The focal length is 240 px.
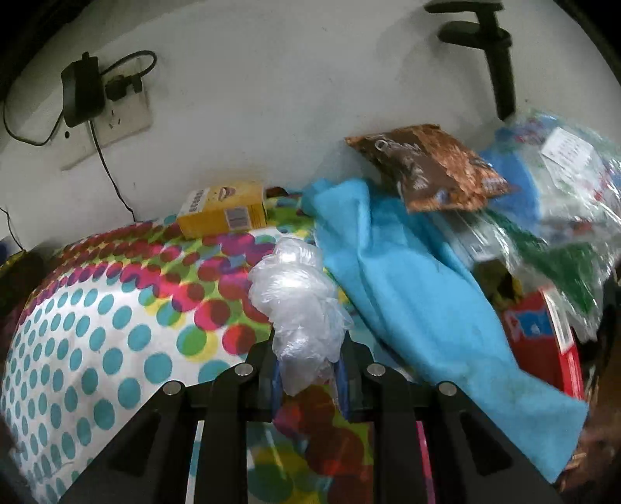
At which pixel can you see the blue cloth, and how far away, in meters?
(408, 287), 0.124 meters

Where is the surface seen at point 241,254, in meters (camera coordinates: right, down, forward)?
(-0.059, -0.007, 0.200)

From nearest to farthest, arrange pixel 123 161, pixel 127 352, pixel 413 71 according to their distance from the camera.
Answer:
pixel 127 352 → pixel 413 71 → pixel 123 161

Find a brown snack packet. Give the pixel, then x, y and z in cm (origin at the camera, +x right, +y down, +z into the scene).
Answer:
(427, 167), at (9.0, -7.4, 15.6)

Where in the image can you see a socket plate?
(113, 116)

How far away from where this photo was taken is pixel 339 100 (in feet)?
0.66

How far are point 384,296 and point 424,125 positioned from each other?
0.713 ft

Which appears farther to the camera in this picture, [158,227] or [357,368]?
[158,227]

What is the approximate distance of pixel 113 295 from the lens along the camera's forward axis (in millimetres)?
172

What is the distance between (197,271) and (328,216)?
0.392 ft

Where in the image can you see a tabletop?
(97, 310)

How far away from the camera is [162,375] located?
12.4 centimetres

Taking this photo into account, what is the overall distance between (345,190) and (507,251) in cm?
13.7

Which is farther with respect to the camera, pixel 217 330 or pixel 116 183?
pixel 116 183

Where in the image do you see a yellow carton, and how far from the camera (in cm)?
(223, 215), 20.8 cm

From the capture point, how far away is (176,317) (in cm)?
15.6

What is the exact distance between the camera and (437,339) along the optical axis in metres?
0.11

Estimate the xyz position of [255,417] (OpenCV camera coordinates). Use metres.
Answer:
(-0.017, 0.048, 0.062)

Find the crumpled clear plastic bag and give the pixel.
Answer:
[299, 299]

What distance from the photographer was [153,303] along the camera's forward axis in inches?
6.53

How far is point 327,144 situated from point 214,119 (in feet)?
0.40

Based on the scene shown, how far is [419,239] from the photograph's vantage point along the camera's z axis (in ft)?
0.60

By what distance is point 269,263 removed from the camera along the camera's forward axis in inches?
4.70
